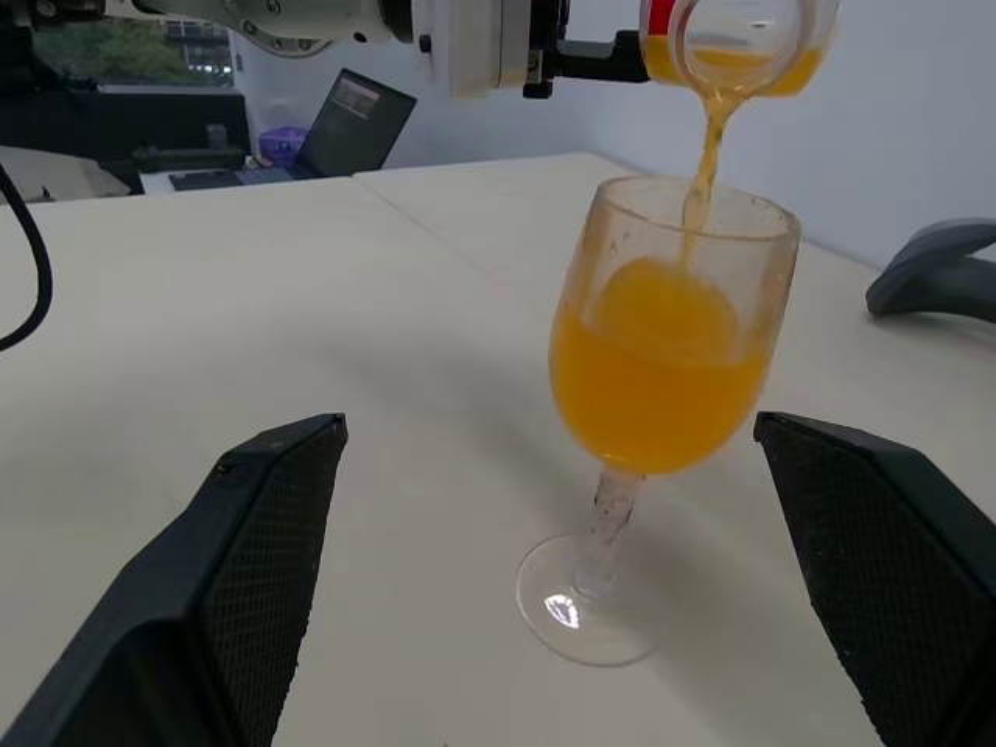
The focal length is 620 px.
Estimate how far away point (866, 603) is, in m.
0.074
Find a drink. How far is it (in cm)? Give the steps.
Position in the image: (655, 377)
Edge pixels: (570, 429), (729, 302)
Size in pixels = √((729 − 570)² + (429 − 302)²) = 203 px
Actual size ≈ 6.2 cm
Distance = focal length × actual size / size in pixels = 620 × 6.2 / 203 = 18.9 cm
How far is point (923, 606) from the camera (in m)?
0.065
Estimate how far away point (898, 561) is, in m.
0.069
